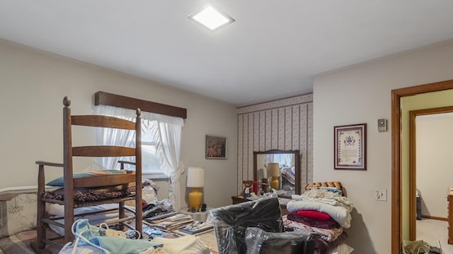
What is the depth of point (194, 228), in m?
1.918
